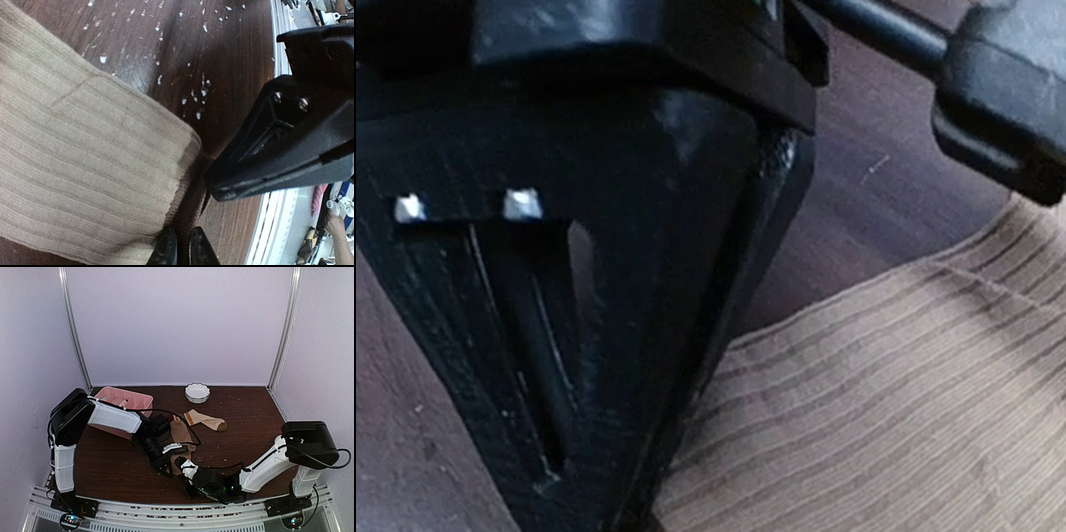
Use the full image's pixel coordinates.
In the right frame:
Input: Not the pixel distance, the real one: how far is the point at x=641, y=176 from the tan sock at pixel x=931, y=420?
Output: 9.7 cm
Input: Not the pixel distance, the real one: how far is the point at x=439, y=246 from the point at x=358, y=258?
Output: 9.0 cm
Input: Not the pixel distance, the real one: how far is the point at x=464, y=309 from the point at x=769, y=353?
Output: 7.4 cm
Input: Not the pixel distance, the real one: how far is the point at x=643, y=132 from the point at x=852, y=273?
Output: 10.8 cm
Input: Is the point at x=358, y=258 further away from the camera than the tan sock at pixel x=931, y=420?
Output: yes
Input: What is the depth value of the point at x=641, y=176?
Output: 6.6 cm
